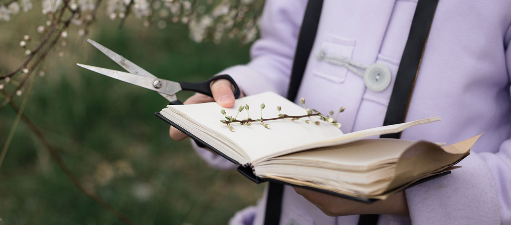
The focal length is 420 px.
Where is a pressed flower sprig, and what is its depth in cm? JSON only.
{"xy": [280, 117], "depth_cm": 42.3}
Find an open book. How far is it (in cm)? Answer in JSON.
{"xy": [314, 148], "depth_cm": 35.8}
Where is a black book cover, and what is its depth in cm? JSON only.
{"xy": [261, 180], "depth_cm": 35.9}
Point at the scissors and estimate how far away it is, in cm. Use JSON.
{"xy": [151, 79], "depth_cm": 43.6}
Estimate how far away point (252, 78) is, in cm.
52.7
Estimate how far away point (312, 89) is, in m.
0.498
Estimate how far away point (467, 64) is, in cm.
41.2
